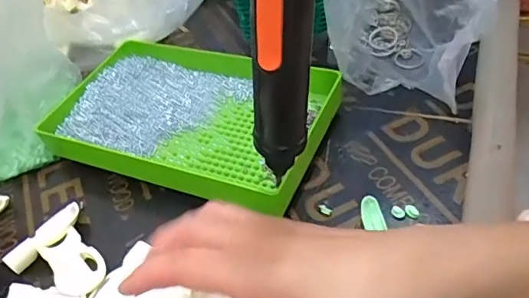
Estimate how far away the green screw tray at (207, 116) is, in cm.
45.0
